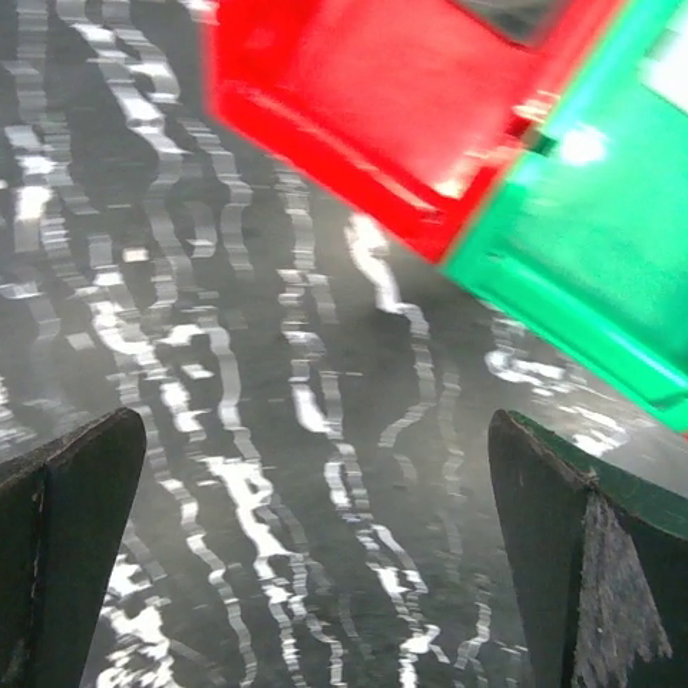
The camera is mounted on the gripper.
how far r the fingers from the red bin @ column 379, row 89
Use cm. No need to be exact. 19 centimeters.
